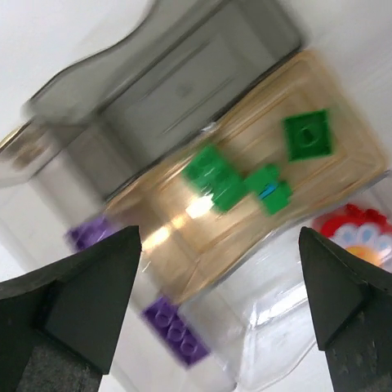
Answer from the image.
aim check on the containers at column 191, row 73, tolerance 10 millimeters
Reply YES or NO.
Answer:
NO.
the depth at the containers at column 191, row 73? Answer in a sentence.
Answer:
Seen from the camera, the containers at column 191, row 73 lies at a depth of 244 millimeters.
